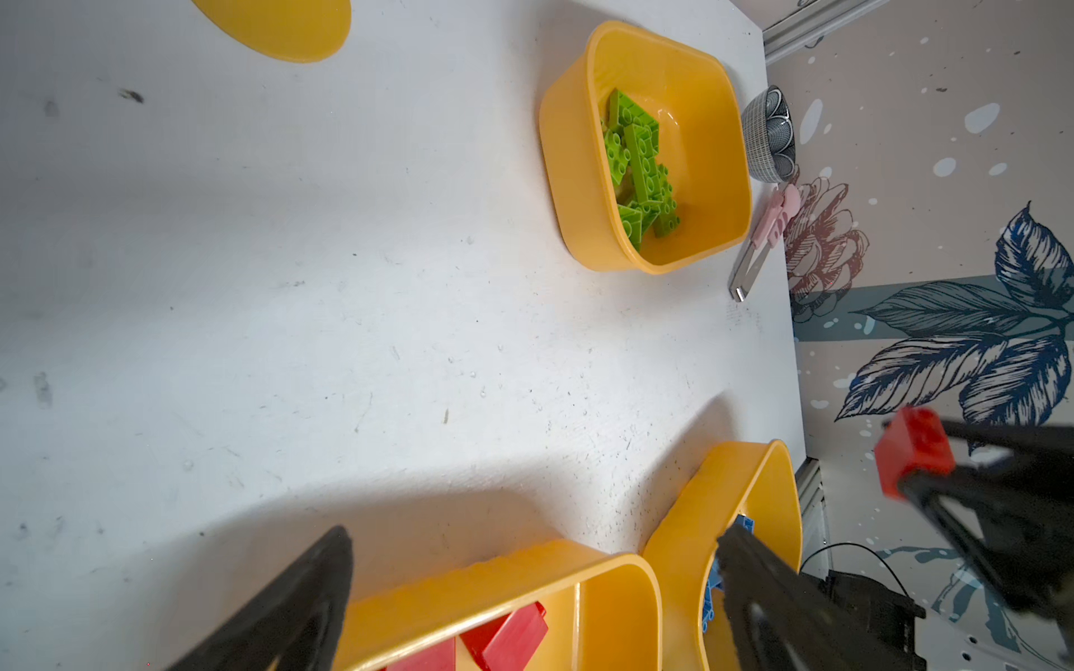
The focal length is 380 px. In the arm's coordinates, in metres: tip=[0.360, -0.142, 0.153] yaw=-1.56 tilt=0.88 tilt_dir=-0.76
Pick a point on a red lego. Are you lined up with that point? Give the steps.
Red lego: at (915, 445)
Going straight down, the gripper lands at: (360, 458)
Error right in the image ≈ 0.214 m
Error up in the image ≈ 0.006 m
Image right, in the arm's axes = (cos(yaw), sin(yaw)) = (cos(-1.56), sin(-1.56)) = (0.011, -1.000)
Image up, in the arm's axes = (-sin(yaw), cos(yaw)) = (1.000, 0.011)
Move = error right * image right + error up * image up = 0.214 * (0.011, -1.000) + 0.006 * (1.000, 0.011) = (0.008, -0.214) m
Goal = tip + move = (0.360, -0.142) + (0.008, -0.214) = (0.368, -0.356) m
Length of the move = sqrt(0.008^2 + (-0.214)^2) = 0.214 m
Lined up (within 0.02 m)? 0.214 >= 0.02, so no
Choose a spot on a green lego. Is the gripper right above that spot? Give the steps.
Green lego: at (624, 155)
Going straight down, the gripper lands at: (360, 458)
Error right in the image ≈ 0.189 m
Error up in the image ≈ 0.213 m
Image right, in the arm's axes = (cos(yaw), sin(yaw)) = (cos(-1.56), sin(-1.56)) = (0.011, -1.000)
Image up, in the arm's axes = (-sin(yaw), cos(yaw)) = (1.000, 0.011)
Move = error right * image right + error up * image up = 0.189 * (0.011, -1.000) + 0.213 * (1.000, 0.011) = (0.215, -0.187) m
Goal = tip + move = (0.360, -0.142) + (0.215, -0.187) = (0.575, -0.329) m
Length of the move = sqrt(0.215^2 + (-0.187)^2) = 0.285 m
Lined up (within 0.02 m)? 0.285 >= 0.02, so no
